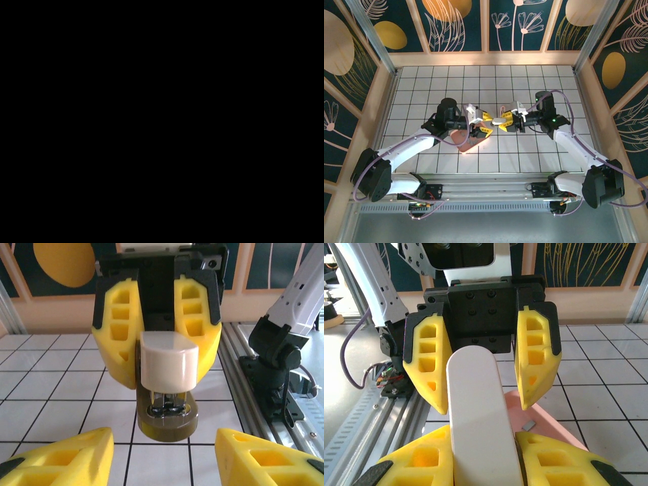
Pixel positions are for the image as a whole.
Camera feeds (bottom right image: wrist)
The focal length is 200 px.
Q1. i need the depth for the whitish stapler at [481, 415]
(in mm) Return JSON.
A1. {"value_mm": 74}

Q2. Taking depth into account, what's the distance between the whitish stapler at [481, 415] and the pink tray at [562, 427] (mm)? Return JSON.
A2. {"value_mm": 299}

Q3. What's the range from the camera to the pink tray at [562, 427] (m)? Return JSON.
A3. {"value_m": 0.33}

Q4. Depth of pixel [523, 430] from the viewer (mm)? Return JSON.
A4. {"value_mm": 374}

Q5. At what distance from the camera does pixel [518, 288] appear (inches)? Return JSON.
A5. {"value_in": 6}

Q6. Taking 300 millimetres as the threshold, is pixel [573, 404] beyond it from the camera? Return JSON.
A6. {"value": true}

